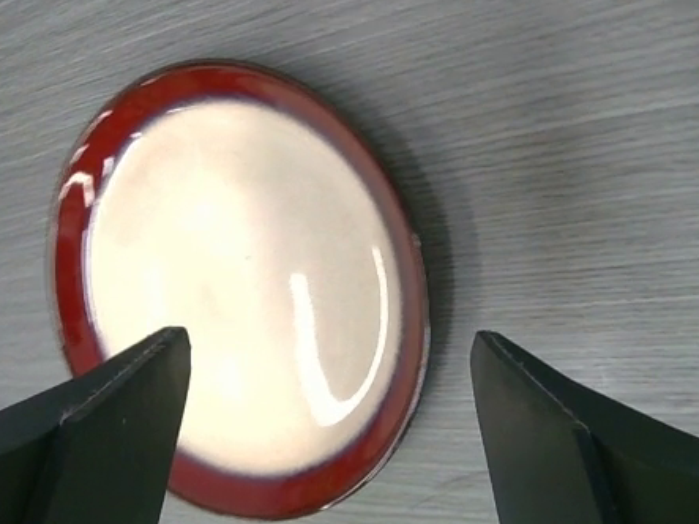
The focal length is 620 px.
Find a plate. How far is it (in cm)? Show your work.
Location: (226, 212)
Opposite edges: (98, 114), (387, 459)
Span in pixels = √((387 − 98)² + (459 − 114)²) = 450 px
Actual span ≈ 19.5 cm
Depth = focal length × actual span ÷ span in pixels = 620 × 19.5 ÷ 450 = 26.9 cm
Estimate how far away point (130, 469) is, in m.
0.108
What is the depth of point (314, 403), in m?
0.269
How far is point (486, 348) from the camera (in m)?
0.136
